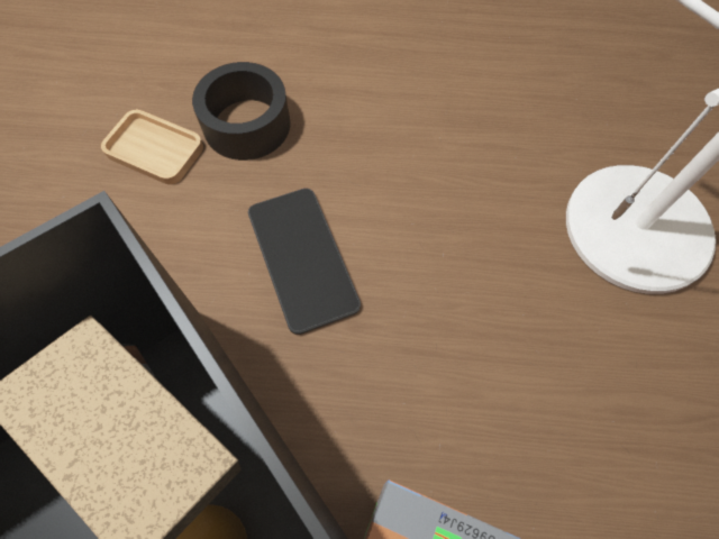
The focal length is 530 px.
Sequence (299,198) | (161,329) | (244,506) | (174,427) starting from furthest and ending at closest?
1. (299,198)
2. (161,329)
3. (244,506)
4. (174,427)

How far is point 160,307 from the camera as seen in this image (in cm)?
46.7

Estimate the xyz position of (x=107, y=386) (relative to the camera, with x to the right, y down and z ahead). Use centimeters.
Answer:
(-16.6, 7.7, 34.8)

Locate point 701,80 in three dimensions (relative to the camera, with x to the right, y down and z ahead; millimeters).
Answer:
(432, -239, 668)

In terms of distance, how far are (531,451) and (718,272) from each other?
0.285 meters

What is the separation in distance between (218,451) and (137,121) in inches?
17.70

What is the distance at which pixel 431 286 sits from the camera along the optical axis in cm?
54.5

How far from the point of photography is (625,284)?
53.6 centimetres

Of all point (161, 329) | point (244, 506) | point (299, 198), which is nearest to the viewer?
point (244, 506)

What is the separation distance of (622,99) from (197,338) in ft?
1.982

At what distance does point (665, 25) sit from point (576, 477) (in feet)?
1.988

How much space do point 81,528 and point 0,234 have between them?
1.053 feet

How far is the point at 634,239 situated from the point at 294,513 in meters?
0.432

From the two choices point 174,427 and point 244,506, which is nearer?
point 174,427

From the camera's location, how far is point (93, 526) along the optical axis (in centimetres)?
30.4

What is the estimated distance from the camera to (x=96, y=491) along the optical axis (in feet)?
1.030

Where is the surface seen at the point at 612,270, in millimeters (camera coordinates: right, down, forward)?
(259, 1, 540)

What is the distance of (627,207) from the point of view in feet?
1.447

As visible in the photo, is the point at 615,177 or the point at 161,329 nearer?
the point at 161,329

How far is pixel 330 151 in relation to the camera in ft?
2.023

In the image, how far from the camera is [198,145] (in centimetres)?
60.2

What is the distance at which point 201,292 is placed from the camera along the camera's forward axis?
0.540m
